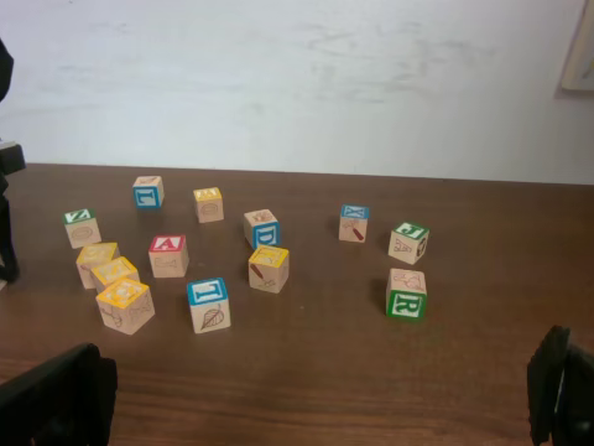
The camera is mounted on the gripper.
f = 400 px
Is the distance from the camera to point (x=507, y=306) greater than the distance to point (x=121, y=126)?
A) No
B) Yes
A)
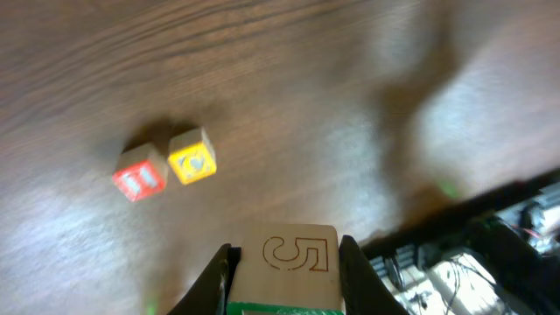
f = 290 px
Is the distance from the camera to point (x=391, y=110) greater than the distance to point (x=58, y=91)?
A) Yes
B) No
A)
